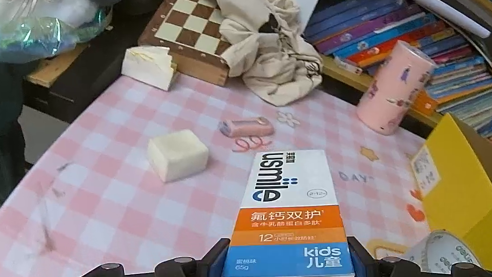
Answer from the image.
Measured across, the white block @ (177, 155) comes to 0.061 m.
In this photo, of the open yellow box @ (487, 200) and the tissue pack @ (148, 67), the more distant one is the tissue pack.
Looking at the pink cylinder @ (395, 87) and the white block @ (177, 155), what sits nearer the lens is the white block.
